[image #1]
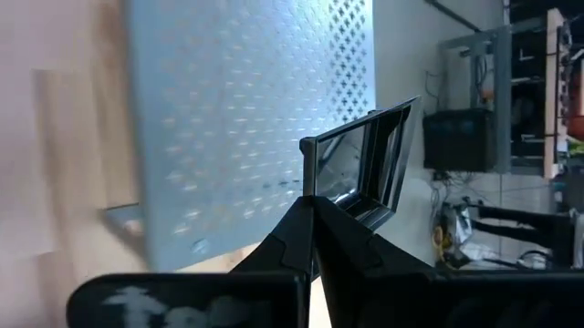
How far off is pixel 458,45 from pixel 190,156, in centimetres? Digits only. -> 339
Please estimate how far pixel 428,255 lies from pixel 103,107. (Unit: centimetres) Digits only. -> 305
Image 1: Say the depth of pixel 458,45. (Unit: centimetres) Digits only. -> 288
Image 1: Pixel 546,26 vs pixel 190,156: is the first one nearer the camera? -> no
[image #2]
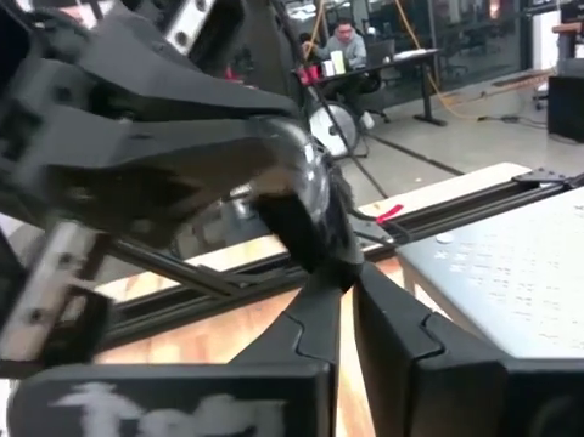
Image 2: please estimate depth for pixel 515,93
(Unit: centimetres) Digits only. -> 424
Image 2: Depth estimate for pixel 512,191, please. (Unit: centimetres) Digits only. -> 59
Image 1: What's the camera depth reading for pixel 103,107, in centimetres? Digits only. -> 28
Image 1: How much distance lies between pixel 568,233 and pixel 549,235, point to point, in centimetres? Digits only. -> 15
